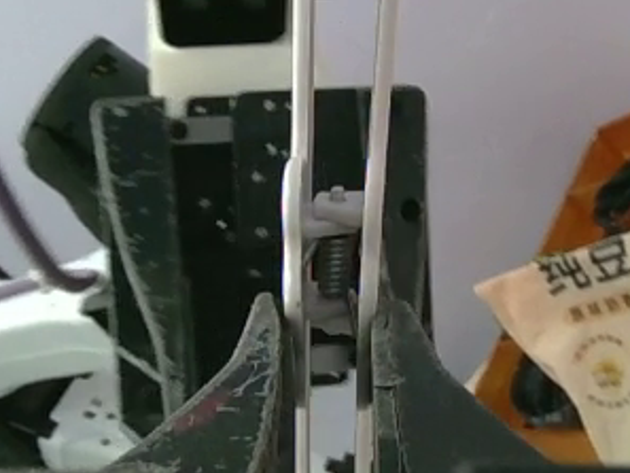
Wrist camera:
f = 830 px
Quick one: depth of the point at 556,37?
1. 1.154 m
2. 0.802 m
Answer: 2
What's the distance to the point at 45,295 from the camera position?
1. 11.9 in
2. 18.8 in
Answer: 2
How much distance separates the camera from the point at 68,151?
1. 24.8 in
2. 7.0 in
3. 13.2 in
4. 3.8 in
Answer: 3
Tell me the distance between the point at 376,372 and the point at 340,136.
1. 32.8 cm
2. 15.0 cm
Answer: 2
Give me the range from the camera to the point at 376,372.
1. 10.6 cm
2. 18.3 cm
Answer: 1
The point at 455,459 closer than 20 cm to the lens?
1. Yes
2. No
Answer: 1
